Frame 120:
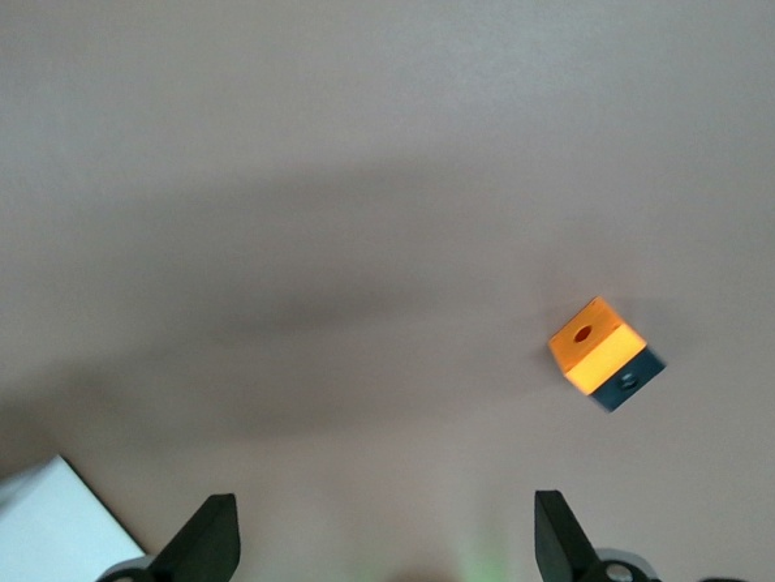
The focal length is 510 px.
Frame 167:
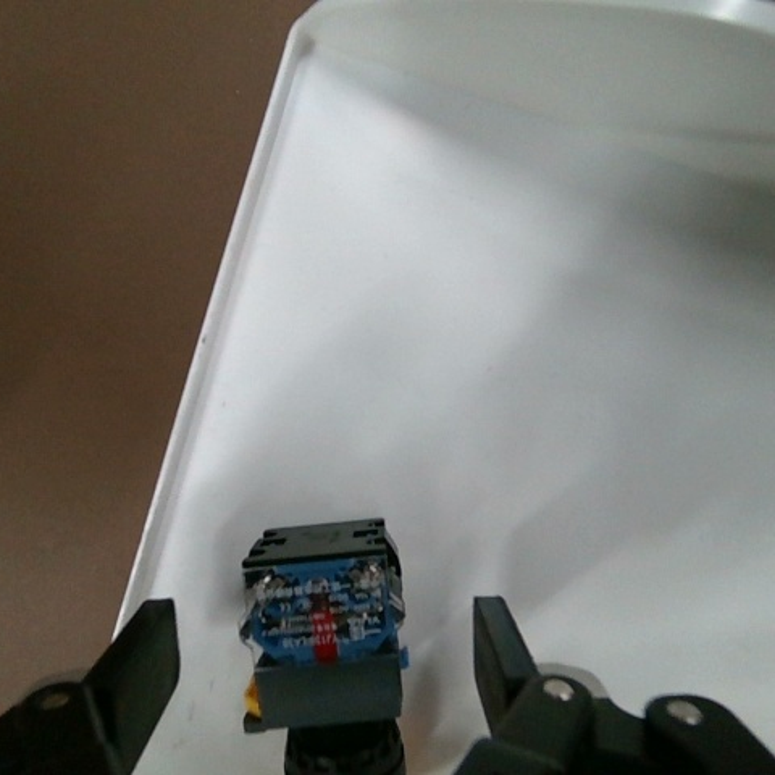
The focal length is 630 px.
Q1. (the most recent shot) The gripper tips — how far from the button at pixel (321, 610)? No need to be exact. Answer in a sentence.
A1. The straight-line distance between the gripper tips and the button at pixel (321, 610) is 1 inch.

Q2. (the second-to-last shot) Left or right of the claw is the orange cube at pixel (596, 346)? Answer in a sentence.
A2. Measured against the claw, the orange cube at pixel (596, 346) lies right.

